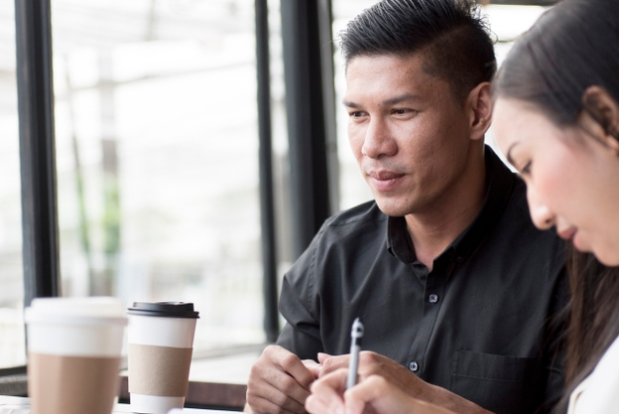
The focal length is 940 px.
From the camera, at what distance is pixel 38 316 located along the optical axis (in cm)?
90

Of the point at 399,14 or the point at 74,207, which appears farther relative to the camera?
the point at 74,207

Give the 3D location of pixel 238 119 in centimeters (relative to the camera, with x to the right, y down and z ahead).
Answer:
(-27, -34, 364)

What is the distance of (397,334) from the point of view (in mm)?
1788

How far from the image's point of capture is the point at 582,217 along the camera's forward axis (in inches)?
41.4

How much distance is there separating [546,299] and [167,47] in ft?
6.25

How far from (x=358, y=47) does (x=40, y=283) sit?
96 cm

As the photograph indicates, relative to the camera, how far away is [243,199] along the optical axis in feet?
12.0

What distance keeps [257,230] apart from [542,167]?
270 centimetres

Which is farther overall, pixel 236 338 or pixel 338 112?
pixel 338 112

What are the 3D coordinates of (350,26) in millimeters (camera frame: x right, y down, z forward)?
(81, -358, 1891)

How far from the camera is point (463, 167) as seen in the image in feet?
6.10

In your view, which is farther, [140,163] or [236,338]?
[236,338]

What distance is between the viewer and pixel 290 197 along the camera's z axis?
12.8 ft

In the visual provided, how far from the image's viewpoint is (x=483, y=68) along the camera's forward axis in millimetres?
1898

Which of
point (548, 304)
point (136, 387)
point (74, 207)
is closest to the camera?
point (136, 387)

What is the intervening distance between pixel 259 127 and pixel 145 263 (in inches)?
34.7

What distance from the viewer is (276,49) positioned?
12.7 feet

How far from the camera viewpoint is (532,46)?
1127 millimetres

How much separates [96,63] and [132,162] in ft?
1.25

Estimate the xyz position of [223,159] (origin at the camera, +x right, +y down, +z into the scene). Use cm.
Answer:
(-32, -18, 355)

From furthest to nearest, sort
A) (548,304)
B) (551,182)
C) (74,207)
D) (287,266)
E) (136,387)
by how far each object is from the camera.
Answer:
(287,266)
(74,207)
(548,304)
(136,387)
(551,182)

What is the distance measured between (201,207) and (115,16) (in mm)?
819
